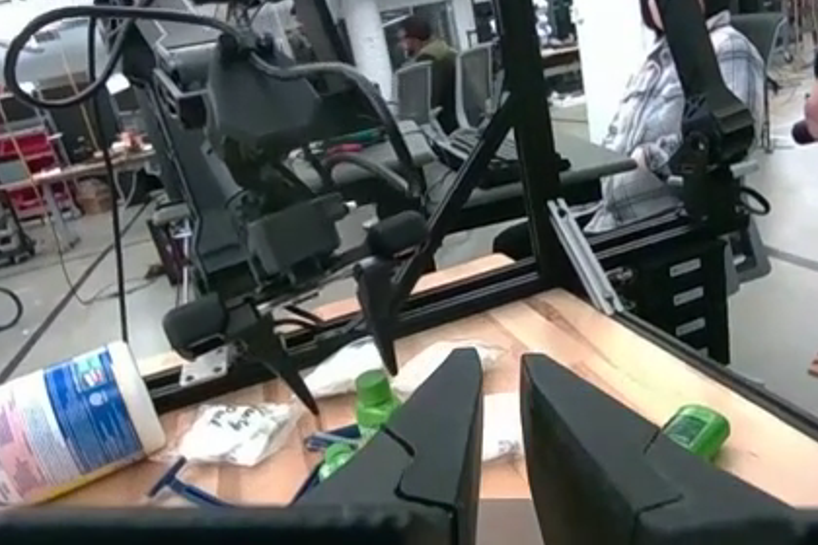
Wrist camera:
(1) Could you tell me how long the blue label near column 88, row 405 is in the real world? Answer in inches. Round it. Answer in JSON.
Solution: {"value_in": 4}
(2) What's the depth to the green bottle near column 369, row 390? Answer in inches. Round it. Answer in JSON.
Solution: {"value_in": 17}
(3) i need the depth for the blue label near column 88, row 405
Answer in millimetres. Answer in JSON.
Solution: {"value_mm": 522}
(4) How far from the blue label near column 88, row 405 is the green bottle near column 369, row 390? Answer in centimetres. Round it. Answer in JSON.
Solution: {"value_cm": 27}
